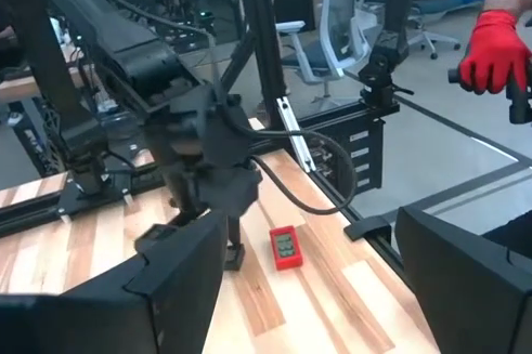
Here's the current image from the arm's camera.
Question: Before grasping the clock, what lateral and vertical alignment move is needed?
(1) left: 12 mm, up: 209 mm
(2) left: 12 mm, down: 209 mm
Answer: 2

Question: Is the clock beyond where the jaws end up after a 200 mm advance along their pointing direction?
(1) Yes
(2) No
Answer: 1

